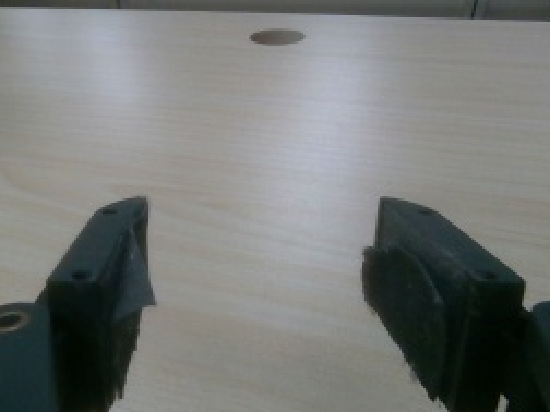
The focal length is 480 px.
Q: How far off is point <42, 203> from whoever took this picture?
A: about 22.9 centimetres
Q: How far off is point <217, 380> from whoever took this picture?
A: about 15.4 centimetres
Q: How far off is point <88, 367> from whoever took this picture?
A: about 6.8 centimetres
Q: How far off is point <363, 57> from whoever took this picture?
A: about 39.6 centimetres
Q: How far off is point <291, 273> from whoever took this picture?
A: about 19.5 centimetres
